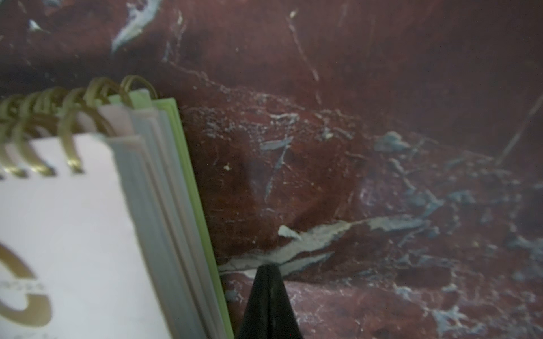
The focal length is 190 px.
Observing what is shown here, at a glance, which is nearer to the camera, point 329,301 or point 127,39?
point 127,39

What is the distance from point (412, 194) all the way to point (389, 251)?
1.04 inches

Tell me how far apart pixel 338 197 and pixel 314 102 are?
37mm

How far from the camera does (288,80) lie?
67 mm

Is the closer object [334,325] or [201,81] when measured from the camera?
[201,81]

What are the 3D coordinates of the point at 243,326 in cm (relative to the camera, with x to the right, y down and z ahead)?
(-0.7, 4.7, 6.1)

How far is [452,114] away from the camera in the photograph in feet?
0.204

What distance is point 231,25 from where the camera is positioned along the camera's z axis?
6.5 centimetres

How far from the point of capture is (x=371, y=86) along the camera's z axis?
64mm

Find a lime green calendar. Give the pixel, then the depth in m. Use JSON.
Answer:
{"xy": [188, 164], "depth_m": 0.083}

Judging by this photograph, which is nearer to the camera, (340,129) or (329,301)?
(340,129)

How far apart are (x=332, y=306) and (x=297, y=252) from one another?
0.036 meters

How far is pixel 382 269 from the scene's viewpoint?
87mm

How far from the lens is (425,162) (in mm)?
69

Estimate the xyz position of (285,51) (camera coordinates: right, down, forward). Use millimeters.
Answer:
(6, -36, 65)

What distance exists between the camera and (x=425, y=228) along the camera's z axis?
3.01 inches

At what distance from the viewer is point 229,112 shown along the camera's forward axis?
7.5 centimetres

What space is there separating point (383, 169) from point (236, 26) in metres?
0.071
